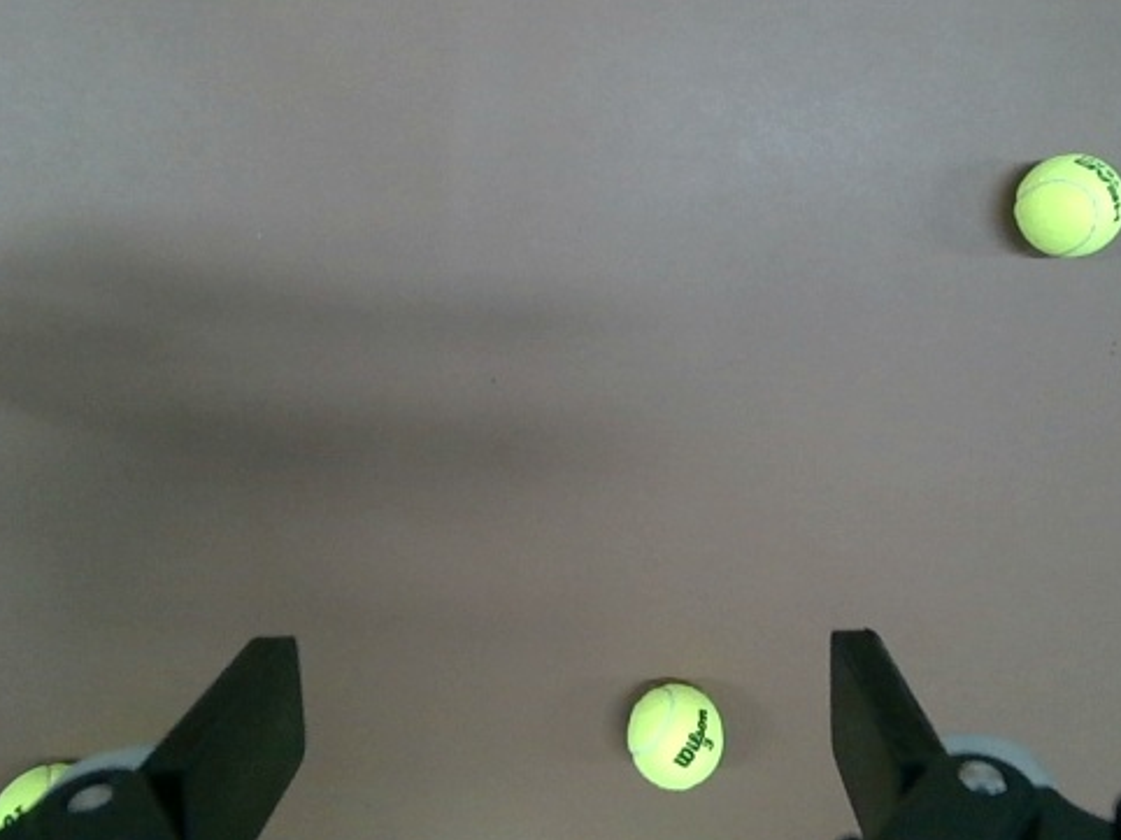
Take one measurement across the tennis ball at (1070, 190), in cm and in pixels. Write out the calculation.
Actual size ≈ 6.5 cm
Edge pixels: (1070, 154), (1070, 257)
Size in the image = 257 - 154 = 103 px
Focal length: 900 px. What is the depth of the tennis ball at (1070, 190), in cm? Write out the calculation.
Depth = focal length * actual size / size in the image = 900 * 6.5 / 103 = 56.8 cm
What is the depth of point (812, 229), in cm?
61.4
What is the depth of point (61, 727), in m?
0.673
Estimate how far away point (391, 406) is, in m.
0.634
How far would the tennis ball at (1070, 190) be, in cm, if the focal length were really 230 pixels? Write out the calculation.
Depth = focal length * actual size / size in the image = 230 * 6.5 / 103 = 14.5 cm
